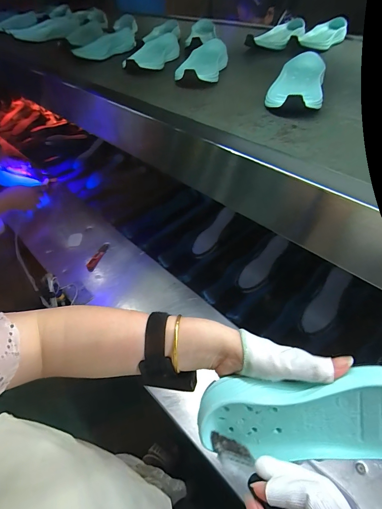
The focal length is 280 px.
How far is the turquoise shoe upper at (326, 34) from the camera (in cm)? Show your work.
Endpoints: (301, 45), (347, 20)
Real span ≈ 14.2 cm
Span in pixels = sqrt((347 - 301)^2 + (45 - 20)^2) = 52 px
Depth = focal length * real span / span in pixels = 280 * 14.2 / 52 = 76.5 cm
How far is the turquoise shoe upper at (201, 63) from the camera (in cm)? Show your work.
Endpoints: (179, 66), (226, 66)
Real span ≈ 10.6 cm
Span in pixels = 226 - 179 = 47 px
Depth = focal length * real span / span in pixels = 280 * 10.6 / 47 = 63.1 cm
